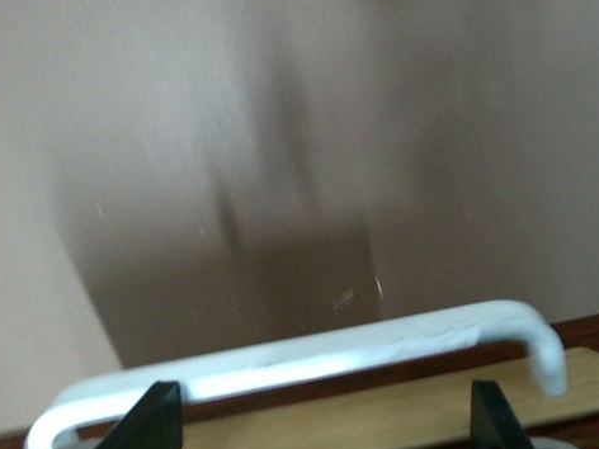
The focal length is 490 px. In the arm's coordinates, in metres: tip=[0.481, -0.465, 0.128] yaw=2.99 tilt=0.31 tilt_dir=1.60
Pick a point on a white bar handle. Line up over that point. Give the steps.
White bar handle: at (314, 360)
Spot straight below the gripper: (325, 226)
Error right in the image ≈ -0.003 m
Error up in the image ≈ 0.020 m, ignoring height (the point only appears below the landing spot because of the viewpoint)
Image right, in the arm's axes = (cos(yaw), sin(yaw)) = (cos(2.99), sin(2.99)) = (-0.989, 0.151)
Image up, in the arm's axes = (-sin(yaw), cos(yaw)) = (-0.151, -0.989)
Move = error right × image right + error up × image up = -0.003 × (-0.989, 0.151) + 0.020 × (-0.151, -0.989) = (0.000, -0.020) m
Goal = tip + move = (0.481, -0.465) + (0.000, -0.020) = (0.481, -0.485) m
Distance to move = √(0.000² + (-0.020)²) = 0.02000 m
Lined up before moving (within 0.02 m)? 0.02000 ≥ 0.02, so no
